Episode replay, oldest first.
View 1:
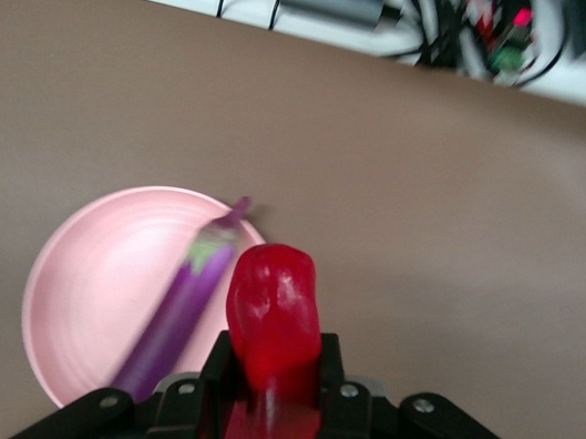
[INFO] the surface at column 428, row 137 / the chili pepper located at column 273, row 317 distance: 12.4 inches.
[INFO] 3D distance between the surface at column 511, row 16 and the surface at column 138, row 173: 14.7 inches.
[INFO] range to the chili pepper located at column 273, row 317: 5.1 inches.
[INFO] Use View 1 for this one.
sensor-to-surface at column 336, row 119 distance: 15.4 inches.
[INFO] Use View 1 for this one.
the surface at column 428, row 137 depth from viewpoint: 15.5 inches.
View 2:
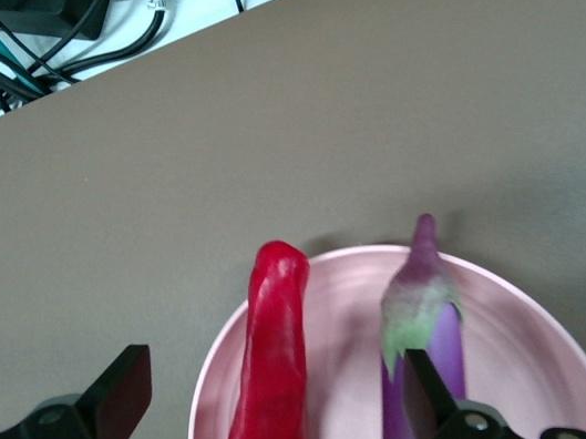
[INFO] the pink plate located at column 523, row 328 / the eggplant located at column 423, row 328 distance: 2.3 inches.
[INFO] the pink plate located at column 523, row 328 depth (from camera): 7.7 inches.
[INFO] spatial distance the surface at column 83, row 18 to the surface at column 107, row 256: 6.3 inches.
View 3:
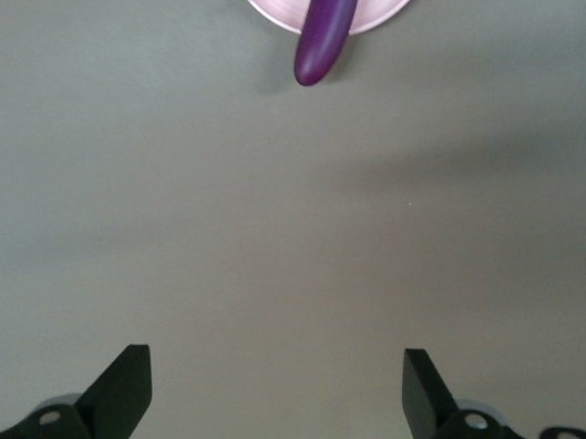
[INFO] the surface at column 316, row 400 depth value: 22.9 inches.
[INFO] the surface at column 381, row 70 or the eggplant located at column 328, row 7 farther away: The surface at column 381, row 70.
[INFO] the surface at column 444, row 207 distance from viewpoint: 18.3 inches.
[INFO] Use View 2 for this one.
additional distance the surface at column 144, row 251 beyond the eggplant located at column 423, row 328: 3.8 inches.
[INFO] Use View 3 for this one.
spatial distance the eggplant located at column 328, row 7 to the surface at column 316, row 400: 18.9 inches.
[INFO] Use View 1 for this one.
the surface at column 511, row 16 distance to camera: 15.5 inches.
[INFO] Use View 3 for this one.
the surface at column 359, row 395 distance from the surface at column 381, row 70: 16.2 inches.
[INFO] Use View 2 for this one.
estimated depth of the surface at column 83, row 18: 11.3 inches.
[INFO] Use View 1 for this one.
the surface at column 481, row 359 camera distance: 14.9 inches.
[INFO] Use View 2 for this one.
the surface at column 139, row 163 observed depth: 11.0 inches.
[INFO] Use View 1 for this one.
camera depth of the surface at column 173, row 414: 4.2 inches.
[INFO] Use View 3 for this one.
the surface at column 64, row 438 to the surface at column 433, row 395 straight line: 3.7 inches.
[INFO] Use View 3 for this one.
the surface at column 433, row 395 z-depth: 4.7 inches.
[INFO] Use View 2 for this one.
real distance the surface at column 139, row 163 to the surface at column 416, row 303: 7.7 inches.
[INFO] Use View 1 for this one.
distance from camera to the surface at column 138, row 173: 14.7 inches.
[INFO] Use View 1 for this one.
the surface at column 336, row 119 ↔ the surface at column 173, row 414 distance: 12.8 inches.
